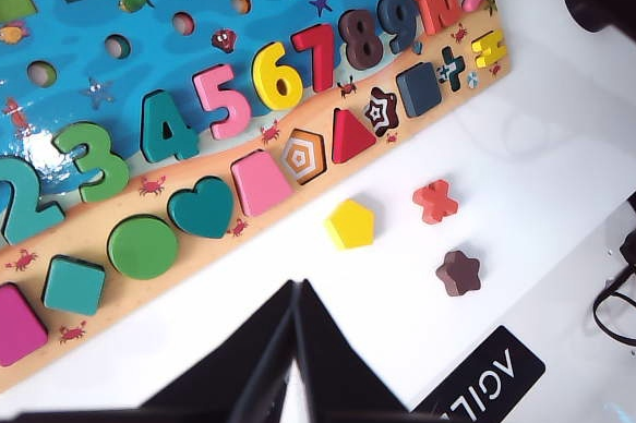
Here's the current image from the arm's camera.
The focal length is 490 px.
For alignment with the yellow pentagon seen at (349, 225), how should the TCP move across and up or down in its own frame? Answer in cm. right: 1.6 centimeters; down: 7.2 centimeters
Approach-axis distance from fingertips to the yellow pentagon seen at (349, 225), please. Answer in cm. 18.3 centimeters
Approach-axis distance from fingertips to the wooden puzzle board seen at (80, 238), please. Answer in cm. 10.2 centimeters
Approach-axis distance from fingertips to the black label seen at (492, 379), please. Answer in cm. 21.2 centimeters
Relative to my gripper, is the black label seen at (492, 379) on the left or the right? right
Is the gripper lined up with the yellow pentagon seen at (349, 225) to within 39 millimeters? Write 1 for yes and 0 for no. 0
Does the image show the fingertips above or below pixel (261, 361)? above
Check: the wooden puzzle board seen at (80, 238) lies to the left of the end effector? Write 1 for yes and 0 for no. 1
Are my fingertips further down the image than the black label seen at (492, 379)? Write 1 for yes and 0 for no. 0
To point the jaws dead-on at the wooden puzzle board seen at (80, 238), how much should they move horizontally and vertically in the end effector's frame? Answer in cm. left: 12.2 centimeters; down: 4.1 centimeters
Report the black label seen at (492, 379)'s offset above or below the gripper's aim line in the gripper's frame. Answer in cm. down: 23.4 centimeters
